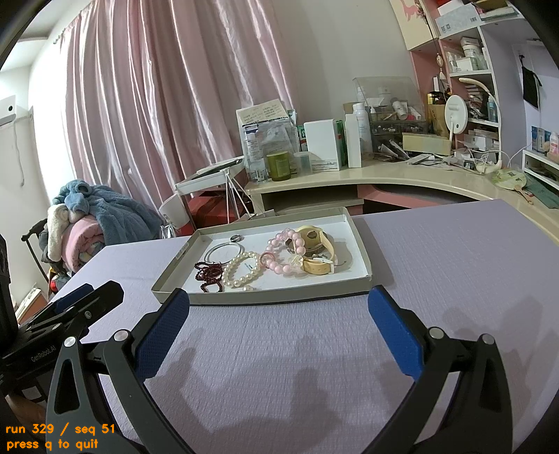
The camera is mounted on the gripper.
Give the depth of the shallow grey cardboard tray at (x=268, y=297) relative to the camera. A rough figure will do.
24 centimeters

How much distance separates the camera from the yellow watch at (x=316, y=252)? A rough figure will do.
32 centimeters

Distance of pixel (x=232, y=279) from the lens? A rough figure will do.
30 centimeters

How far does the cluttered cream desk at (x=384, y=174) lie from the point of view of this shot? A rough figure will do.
63 centimeters

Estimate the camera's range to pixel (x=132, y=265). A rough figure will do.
40 centimeters

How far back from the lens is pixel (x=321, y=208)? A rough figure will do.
73 centimeters

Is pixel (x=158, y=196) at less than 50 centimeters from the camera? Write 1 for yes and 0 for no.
0

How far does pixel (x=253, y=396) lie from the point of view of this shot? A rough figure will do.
14 centimeters

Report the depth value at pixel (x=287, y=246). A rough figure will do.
34 centimeters

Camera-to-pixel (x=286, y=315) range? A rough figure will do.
23 centimeters

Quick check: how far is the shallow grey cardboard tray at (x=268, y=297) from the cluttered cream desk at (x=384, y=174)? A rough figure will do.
59 centimeters

